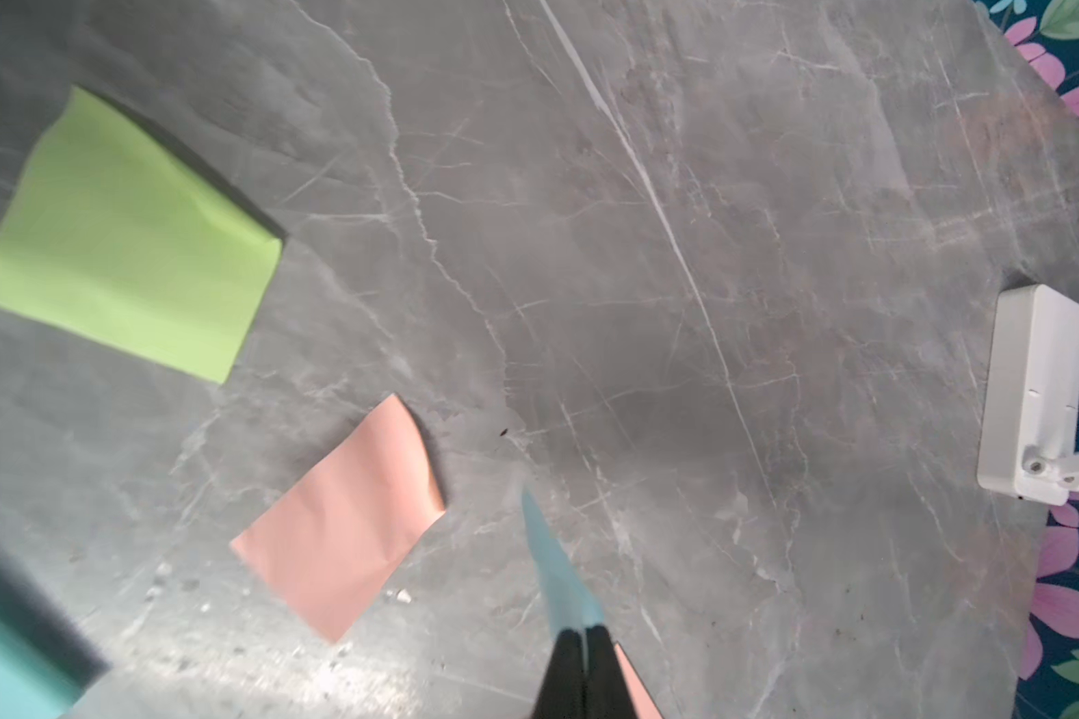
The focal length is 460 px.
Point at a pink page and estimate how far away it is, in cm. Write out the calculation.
Location: (341, 528)
Opposite edges: (311, 469), (399, 563)
Size in the image = √((399 - 311)² + (563 - 469)²) = 129 px
Actual size ≈ 4.9 cm
Distance = focal length × actual size / size in the image = 460 × 4.9 / 129 = 17.5 cm
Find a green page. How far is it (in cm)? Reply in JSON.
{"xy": [122, 254], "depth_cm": 16.3}
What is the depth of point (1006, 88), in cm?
35.9
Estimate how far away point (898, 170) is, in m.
0.310
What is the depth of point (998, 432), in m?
0.330
